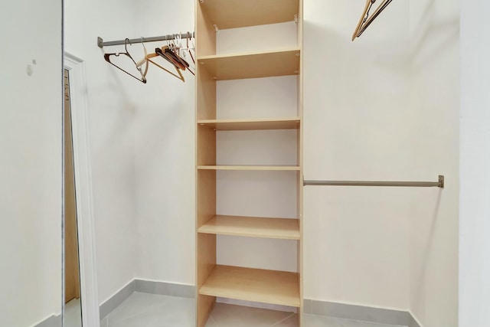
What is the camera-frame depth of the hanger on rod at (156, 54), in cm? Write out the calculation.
Edge pixels: (145, 57), (184, 80)
Physical span across the line of sight ~ 28.7 cm
Span in pixels = sqrt((184 - 145)**2 + (80 - 57)**2) = 45 px
Focal length ~ 210 px
Depth = focal length * physical span / span in pixels = 210 * 28.7 / 45 = 133.9 cm
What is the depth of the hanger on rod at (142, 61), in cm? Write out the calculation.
Edge pixels: (142, 42), (142, 81)
Physical span across the line of sight ~ 25.5 cm
Span in pixels = 81 - 42 = 39 px
Depth = focal length * physical span / span in pixels = 210 * 25.5 / 39 = 137.3 cm
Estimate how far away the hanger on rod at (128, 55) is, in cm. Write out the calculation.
Edge pixels: (125, 45), (146, 82)
Physical span across the line of sight ~ 28.5 cm
Span in pixels = sqrt((146 - 125)**2 + (82 - 45)**2) = 43 px
Depth = focal length * physical span / span in pixels = 210 * 28.5 / 43 = 139.2 cm
